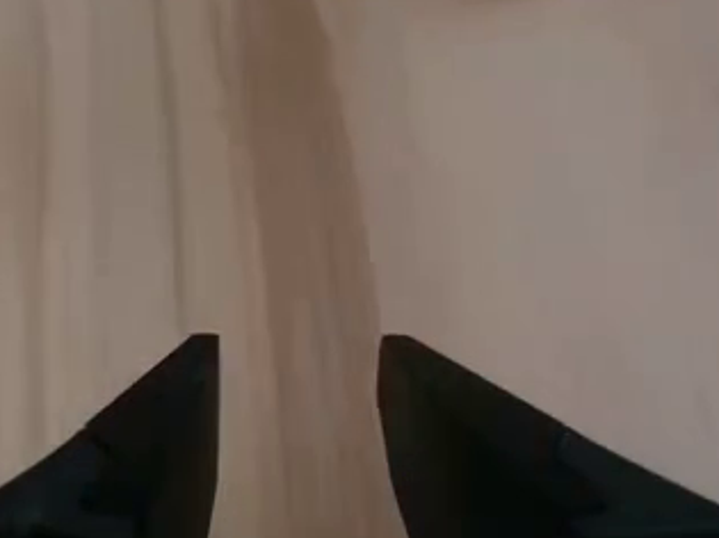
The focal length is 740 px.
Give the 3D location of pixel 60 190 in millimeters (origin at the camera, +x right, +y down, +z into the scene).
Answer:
(-84, -22, 197)

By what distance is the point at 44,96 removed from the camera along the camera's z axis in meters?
0.206

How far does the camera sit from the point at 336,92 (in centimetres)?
20.4

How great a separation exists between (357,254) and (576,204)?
0.183 ft

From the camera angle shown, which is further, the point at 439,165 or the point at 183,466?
the point at 439,165

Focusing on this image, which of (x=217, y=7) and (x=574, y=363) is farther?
(x=217, y=7)

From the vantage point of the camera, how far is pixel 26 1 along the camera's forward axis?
8.51 inches

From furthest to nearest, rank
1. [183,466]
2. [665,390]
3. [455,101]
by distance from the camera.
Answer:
1. [455,101]
2. [665,390]
3. [183,466]

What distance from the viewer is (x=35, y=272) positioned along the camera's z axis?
0.190 meters

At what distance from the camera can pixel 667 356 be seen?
18.2 cm

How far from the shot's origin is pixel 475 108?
202mm

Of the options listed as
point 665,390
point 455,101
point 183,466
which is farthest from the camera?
point 455,101

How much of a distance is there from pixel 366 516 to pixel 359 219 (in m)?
0.072

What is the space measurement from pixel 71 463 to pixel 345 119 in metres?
0.152

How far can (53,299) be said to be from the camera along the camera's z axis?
0.188 m

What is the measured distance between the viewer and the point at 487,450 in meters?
0.075

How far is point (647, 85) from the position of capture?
20.3 centimetres

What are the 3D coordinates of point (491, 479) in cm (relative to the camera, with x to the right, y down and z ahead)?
(1.2, 2.0, 7.5)

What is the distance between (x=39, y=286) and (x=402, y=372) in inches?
5.11

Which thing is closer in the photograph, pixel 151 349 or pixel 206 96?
pixel 151 349

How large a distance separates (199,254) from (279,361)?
0.036 meters

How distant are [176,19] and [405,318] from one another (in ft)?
0.366

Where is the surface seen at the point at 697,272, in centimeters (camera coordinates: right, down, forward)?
(7.9, 0.1, 18.8)
